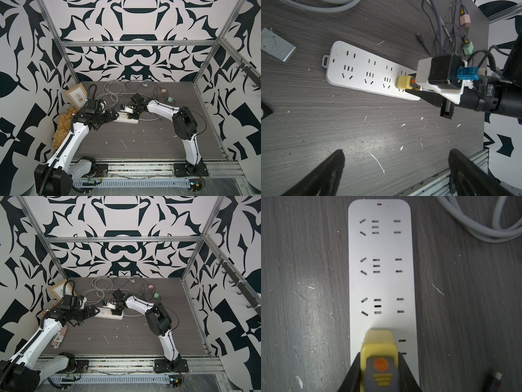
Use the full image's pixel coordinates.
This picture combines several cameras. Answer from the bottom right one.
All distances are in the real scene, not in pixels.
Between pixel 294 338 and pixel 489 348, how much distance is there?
24.9 centimetres

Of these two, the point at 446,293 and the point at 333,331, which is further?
the point at 446,293

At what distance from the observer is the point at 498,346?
157 millimetres

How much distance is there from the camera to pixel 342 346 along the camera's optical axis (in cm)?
13.1

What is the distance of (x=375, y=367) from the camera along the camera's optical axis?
0.07 meters

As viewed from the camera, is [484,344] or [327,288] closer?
[327,288]

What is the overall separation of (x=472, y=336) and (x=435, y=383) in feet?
0.24

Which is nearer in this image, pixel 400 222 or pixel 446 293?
pixel 400 222

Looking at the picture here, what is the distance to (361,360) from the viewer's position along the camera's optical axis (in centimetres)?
7.2

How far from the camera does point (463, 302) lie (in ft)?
0.51

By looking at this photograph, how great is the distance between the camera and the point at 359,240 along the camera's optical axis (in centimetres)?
12.2

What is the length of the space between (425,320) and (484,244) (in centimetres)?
12.6

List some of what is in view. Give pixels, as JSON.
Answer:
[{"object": "yellow charger cube", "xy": [379, 338]}]

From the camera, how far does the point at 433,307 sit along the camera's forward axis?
0.488 feet

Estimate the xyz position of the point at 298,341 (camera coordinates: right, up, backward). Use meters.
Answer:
(-0.116, -0.055, -0.125)

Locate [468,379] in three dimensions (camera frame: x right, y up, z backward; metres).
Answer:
(0.097, -0.101, -0.149)

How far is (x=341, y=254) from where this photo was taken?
138 millimetres

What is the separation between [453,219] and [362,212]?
0.12 meters
